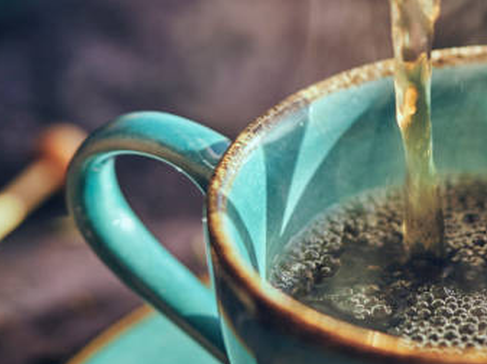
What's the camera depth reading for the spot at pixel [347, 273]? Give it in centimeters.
31.6 cm
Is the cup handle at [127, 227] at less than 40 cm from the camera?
Yes
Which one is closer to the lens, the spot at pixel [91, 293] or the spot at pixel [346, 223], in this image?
The spot at pixel [346, 223]
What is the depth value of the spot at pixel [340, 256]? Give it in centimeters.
31.9 cm
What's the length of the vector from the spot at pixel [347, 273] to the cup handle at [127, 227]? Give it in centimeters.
3.9 cm
